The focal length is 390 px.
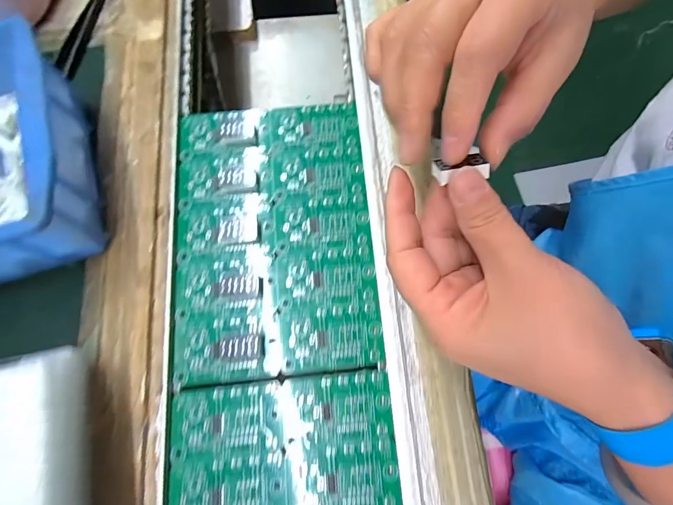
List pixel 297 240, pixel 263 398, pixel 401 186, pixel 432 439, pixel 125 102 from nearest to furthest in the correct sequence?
pixel 401 186 → pixel 432 439 → pixel 263 398 → pixel 297 240 → pixel 125 102

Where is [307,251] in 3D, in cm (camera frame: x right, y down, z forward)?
(-1.8, -0.1, 25.2)

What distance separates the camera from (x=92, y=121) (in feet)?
0.889

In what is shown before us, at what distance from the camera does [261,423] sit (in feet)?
0.732

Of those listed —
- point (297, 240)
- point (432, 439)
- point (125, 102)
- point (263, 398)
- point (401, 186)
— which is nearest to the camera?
point (401, 186)

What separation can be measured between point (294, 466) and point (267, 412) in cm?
3.3

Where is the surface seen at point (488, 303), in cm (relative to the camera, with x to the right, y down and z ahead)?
(6.5, 2.2, 15.9)

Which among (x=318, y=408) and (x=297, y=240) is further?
(x=297, y=240)

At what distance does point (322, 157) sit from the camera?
0.887 ft

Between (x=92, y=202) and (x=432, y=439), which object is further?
(x=92, y=202)

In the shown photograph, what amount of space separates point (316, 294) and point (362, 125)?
0.121 meters

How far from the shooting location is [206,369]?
0.233 m

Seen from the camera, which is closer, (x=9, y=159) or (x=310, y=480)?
(x=310, y=480)

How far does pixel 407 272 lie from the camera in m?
0.172

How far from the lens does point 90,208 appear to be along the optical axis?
9.36 inches

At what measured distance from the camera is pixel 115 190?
260 millimetres

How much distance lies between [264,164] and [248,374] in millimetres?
138

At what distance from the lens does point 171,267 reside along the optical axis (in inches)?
9.90

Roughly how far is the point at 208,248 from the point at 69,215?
0.073 meters

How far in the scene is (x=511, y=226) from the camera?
159 mm

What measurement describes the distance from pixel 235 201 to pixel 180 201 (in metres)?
0.036

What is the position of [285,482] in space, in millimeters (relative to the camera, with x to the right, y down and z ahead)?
(-27, 125, 213)

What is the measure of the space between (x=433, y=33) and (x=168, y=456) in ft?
0.817
